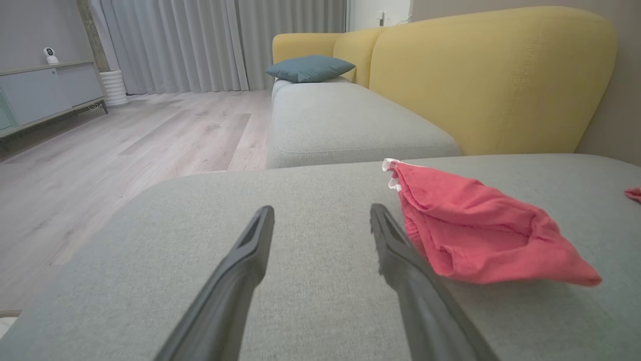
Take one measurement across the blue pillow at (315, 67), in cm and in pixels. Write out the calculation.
Real span: about 64.9 cm
Edges: (265, 70), (354, 66)
Span in pixels = sqrt((354 - 265)^2 + (70 - 66)^2) = 89 px
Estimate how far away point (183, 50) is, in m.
3.138
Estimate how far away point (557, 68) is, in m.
0.545
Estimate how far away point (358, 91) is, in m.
1.267
